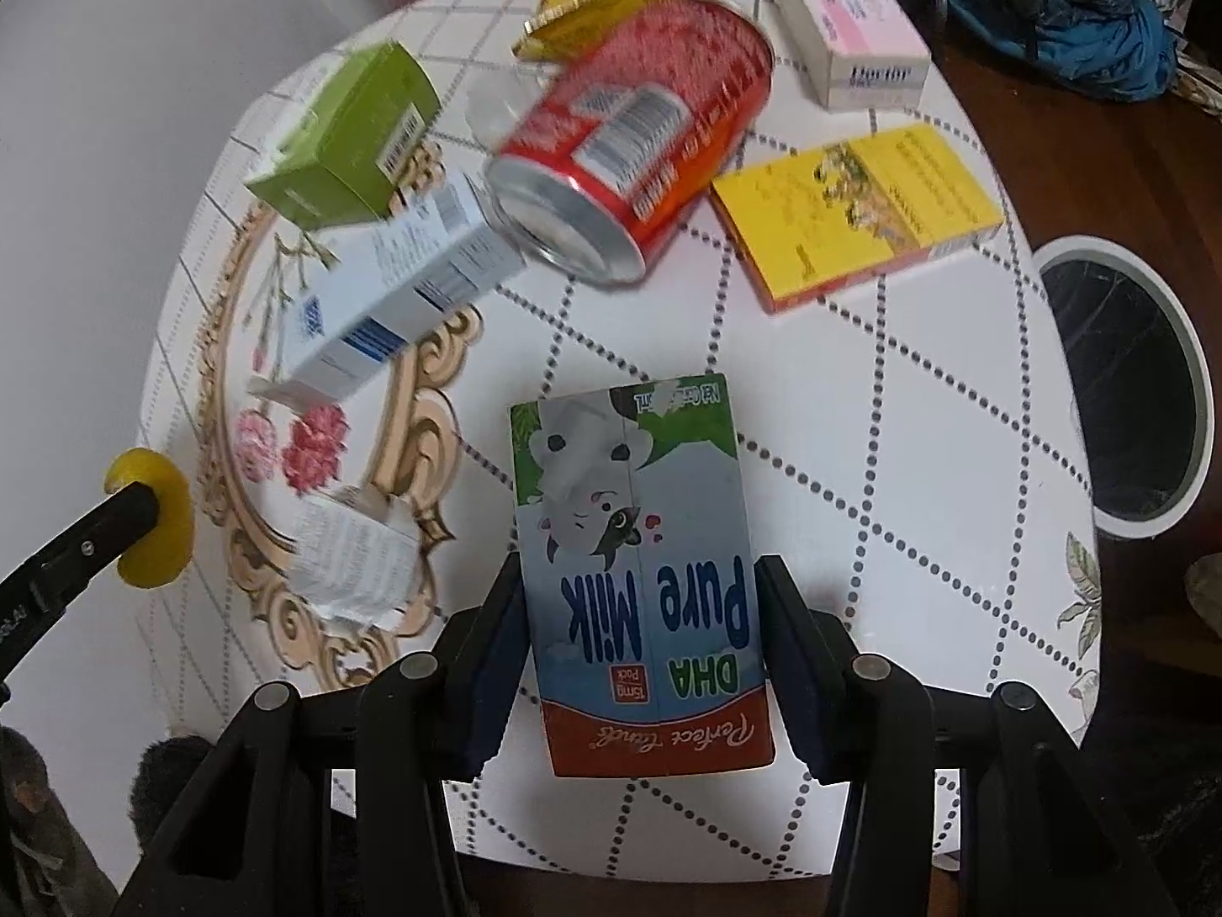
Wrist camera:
Query: The milk carton located at (x=631, y=506): how wide? Tell me briefly.
Result: Around 4.6 centimeters across.
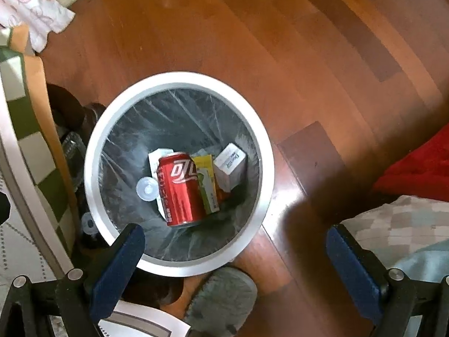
Query: The red can located at (x=180, y=194): how wide? Tell me briefly.
Result: Around 6.2 centimeters across.
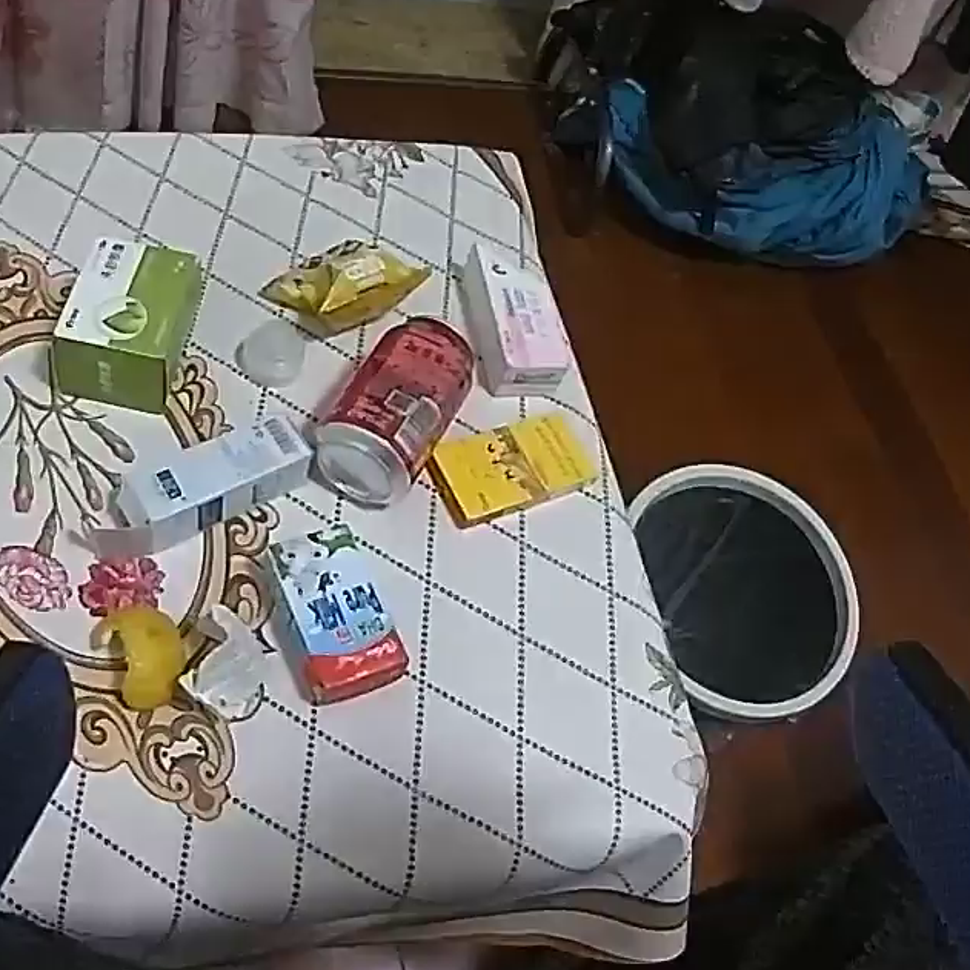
Query: The can located at (x=414, y=378): how wide? Tell me briefly.
Result: Around 6.1 centimeters across.
